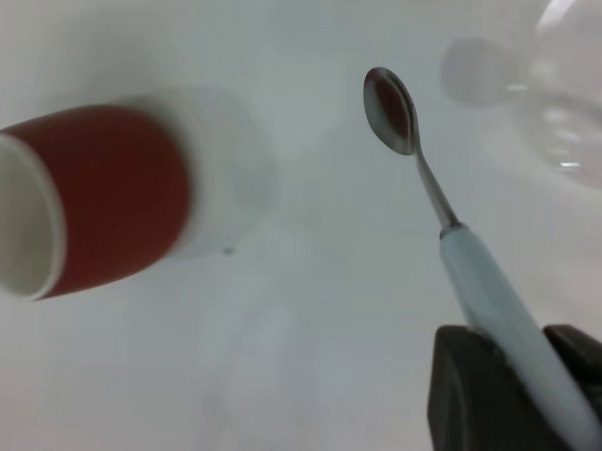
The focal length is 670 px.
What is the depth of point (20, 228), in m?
0.342
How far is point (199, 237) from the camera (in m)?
0.375
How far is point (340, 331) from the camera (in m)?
0.332
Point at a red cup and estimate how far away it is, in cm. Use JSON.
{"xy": [78, 192], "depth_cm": 30.2}
